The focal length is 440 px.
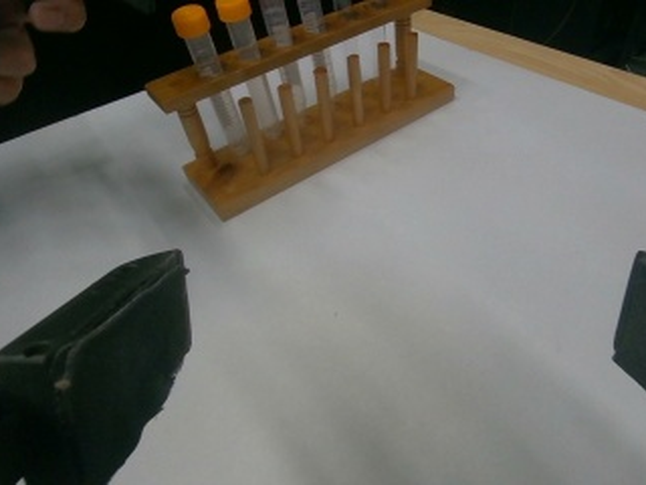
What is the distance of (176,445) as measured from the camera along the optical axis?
0.713ft

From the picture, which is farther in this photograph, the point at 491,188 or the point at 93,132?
the point at 93,132

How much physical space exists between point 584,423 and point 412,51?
0.302 m

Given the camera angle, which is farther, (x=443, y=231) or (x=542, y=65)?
(x=542, y=65)

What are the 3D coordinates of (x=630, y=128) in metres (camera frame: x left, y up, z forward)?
(-0.249, 0.092, 0.335)

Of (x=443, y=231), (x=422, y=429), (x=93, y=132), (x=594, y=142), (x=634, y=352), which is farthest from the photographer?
(x=93, y=132)

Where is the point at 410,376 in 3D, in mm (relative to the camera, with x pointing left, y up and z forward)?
(-45, -69, 222)

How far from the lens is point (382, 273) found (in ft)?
0.890

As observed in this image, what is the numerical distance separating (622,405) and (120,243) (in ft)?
1.062

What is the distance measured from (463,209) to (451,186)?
2.5 centimetres

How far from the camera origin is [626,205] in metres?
0.280

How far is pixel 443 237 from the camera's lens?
285mm

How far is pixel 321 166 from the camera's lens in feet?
1.148

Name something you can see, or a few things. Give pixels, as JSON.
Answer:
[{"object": "rack", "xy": [317, 112]}]

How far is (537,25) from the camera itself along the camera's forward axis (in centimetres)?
132.1

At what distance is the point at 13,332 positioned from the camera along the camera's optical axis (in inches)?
11.06

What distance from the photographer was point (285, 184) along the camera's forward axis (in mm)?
338

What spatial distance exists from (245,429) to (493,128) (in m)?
0.298
